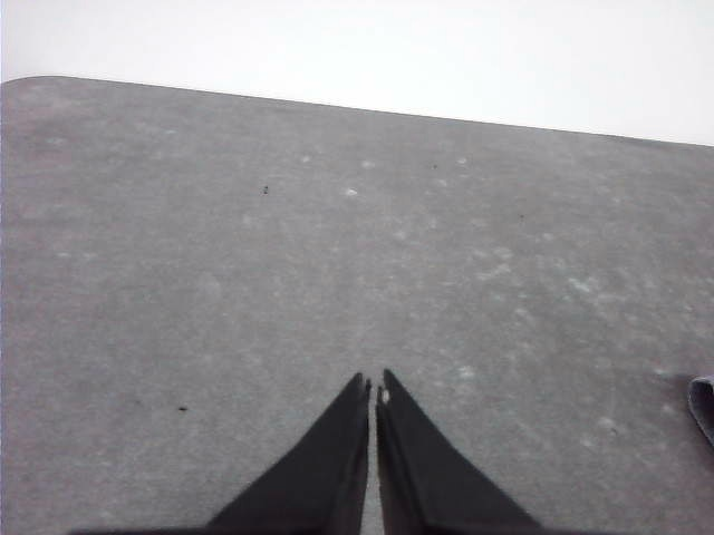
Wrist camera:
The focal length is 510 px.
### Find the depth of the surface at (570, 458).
About 252 millimetres

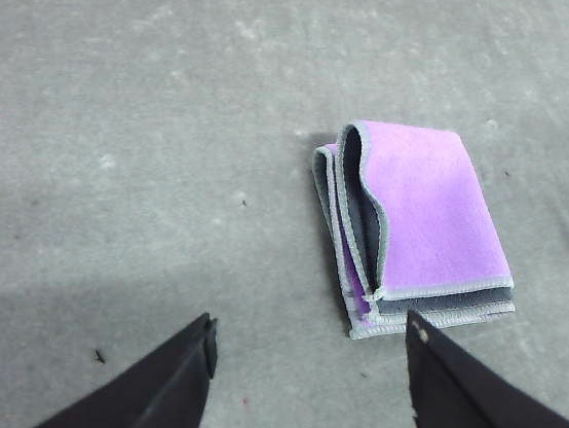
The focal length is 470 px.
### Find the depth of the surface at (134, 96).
About 301 millimetres

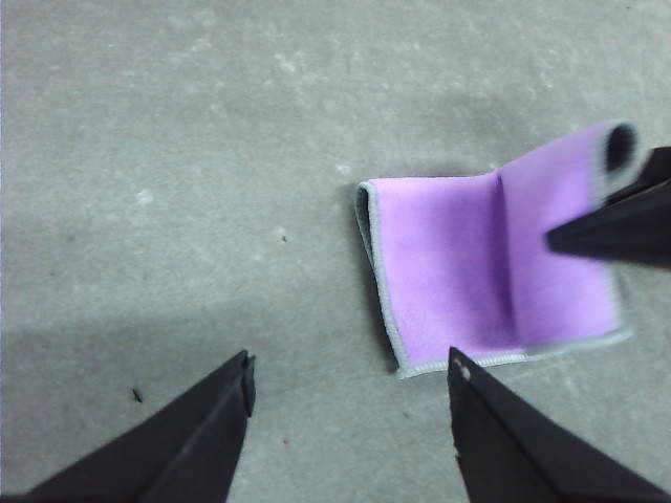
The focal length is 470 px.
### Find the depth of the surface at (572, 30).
About 500 millimetres

